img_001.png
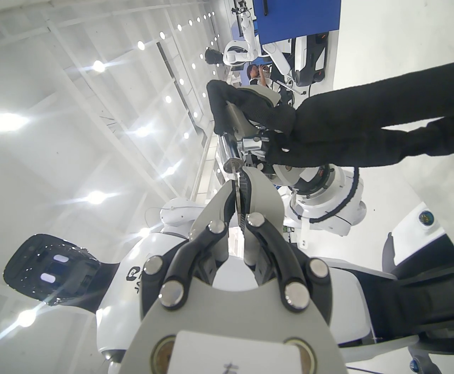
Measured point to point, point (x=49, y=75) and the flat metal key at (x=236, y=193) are 3.9 m apart.
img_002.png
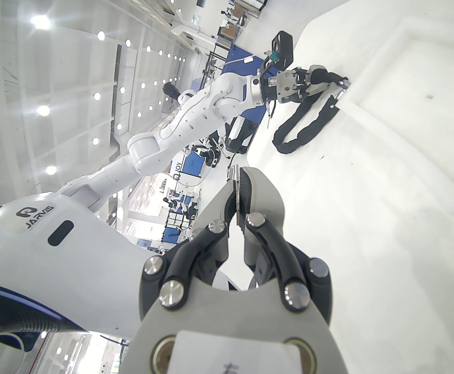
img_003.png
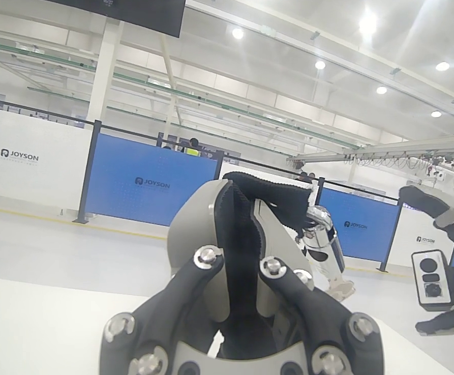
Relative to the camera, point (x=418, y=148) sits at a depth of 5.0 m.
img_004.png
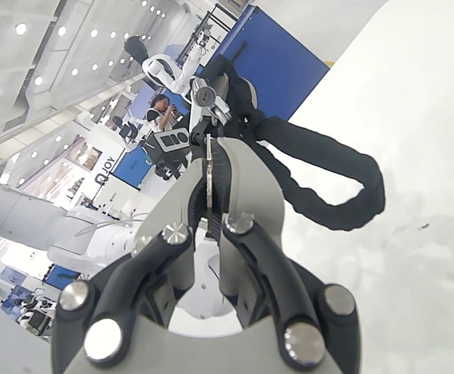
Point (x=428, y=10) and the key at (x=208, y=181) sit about 0.6 m from each other.
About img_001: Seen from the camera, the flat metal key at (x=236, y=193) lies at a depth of 0.1 m.
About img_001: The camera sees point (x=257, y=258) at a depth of 0.1 m.
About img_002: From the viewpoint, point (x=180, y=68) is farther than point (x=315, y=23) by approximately 5.5 m.
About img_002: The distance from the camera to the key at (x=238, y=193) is 0.1 m.
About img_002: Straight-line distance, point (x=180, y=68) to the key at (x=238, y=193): 7.3 m.
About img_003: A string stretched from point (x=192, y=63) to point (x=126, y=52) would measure 1.2 m.
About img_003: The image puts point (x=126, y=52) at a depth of 4.8 m.
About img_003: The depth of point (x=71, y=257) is 2.0 m.
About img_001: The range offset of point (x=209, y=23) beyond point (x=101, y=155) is 2.6 m.
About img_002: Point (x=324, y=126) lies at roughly 0.4 m from the camera.
